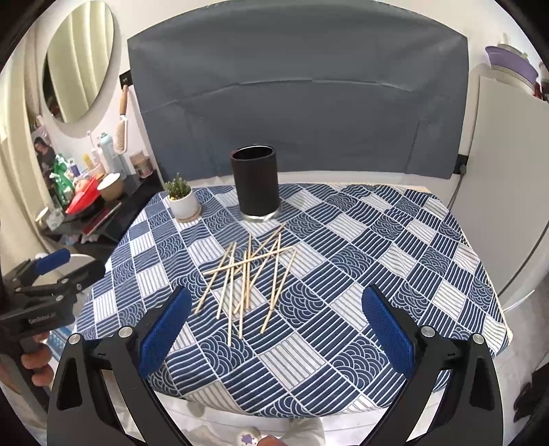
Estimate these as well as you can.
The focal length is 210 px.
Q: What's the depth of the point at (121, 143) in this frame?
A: The camera is 21 in from the point at (121, 143).
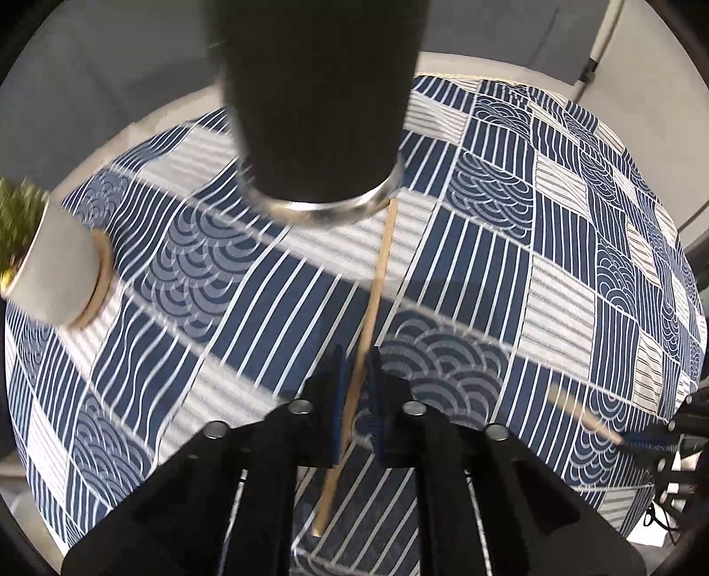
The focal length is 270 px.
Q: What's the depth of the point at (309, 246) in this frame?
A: The camera is 6 in from the point at (309, 246).
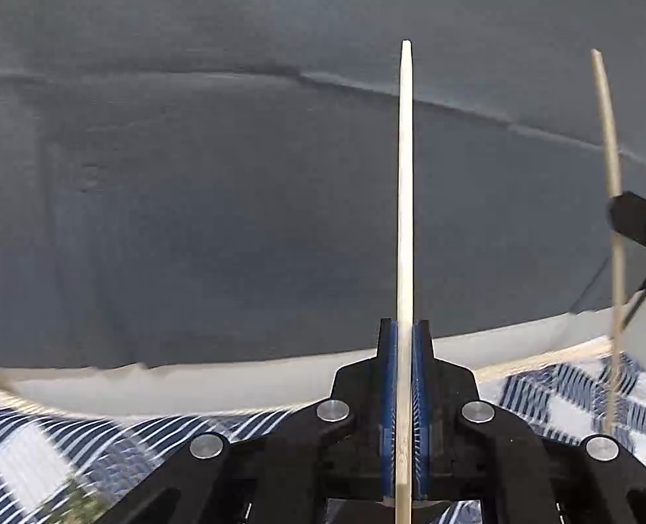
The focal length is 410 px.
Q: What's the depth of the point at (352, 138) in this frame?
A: The camera is 12 in from the point at (352, 138).
